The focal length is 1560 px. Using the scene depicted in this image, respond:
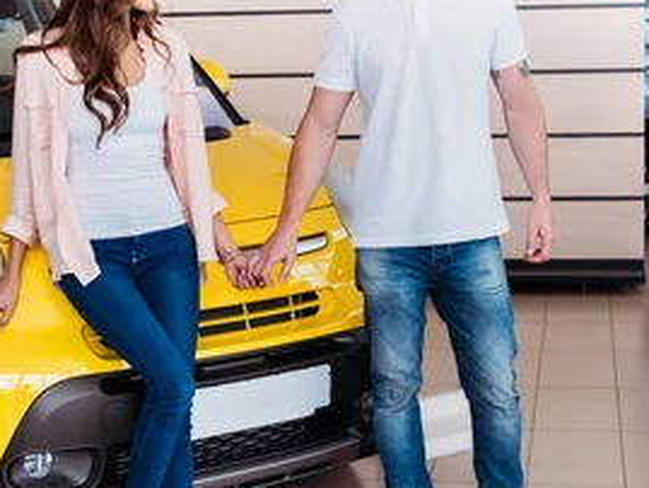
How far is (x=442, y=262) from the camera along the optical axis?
3.26 m

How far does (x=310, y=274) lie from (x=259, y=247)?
0.14m

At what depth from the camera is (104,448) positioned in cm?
311

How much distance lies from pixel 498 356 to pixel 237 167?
83cm

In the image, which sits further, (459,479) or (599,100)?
(599,100)

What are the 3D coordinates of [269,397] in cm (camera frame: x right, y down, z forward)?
(-12, 32, 328)

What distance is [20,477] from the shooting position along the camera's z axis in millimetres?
3107

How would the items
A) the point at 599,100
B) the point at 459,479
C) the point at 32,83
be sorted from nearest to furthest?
1. the point at 32,83
2. the point at 459,479
3. the point at 599,100

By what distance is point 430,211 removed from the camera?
10.5 ft

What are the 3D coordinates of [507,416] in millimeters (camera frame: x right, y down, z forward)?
(403, 379, 3413)

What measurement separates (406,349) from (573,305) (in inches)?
124

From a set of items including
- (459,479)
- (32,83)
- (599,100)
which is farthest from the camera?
(599,100)

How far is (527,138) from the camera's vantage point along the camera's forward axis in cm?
330

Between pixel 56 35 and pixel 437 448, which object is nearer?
pixel 56 35

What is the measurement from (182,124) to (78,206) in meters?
0.27

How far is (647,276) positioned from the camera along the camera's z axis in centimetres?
697

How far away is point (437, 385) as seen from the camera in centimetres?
504

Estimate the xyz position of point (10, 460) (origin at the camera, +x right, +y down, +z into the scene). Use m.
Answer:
(-0.61, 0.42, 3.06)

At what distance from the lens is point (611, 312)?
618cm

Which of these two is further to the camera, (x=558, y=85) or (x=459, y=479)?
(x=558, y=85)

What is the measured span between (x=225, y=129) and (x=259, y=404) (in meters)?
1.06

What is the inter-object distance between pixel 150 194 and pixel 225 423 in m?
0.52

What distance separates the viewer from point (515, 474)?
3.48 m
